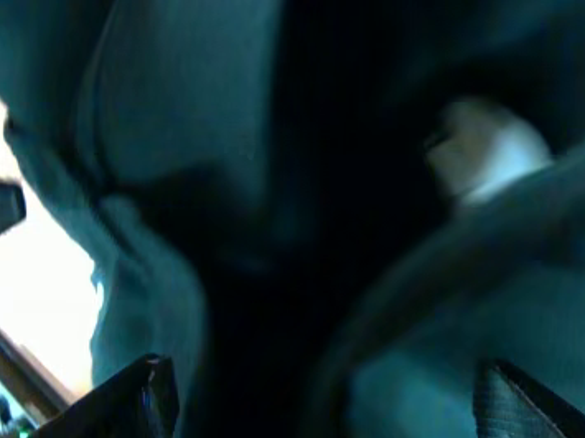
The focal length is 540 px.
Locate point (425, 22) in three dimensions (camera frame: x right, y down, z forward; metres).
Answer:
(0.031, -0.046, 0.121)

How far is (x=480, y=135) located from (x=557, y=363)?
2.54 inches

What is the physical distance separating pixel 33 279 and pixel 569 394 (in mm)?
375

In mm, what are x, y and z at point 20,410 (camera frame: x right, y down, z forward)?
(-216, 153, 448)

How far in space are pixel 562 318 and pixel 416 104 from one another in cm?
6.6

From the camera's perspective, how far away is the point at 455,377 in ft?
0.509

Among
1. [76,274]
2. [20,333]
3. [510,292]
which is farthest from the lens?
[20,333]

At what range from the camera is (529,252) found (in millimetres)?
130

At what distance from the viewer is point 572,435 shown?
6.4cm

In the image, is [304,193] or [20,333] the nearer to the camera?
[304,193]

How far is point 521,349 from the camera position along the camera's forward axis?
14.3cm

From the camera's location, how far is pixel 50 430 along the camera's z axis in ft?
0.221

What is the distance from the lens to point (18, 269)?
1.384 ft

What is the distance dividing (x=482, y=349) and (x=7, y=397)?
1.446ft

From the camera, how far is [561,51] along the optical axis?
110 millimetres

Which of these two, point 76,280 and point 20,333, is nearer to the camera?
point 76,280

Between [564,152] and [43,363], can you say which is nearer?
[564,152]

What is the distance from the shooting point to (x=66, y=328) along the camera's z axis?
0.394 m

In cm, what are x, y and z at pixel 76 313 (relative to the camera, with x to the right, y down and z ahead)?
(-14.4, 6.3, 37.2)

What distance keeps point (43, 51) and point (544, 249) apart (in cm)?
15.3

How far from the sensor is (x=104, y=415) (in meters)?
0.071

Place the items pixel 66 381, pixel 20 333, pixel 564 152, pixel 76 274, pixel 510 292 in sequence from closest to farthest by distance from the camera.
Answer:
pixel 564 152
pixel 510 292
pixel 76 274
pixel 66 381
pixel 20 333
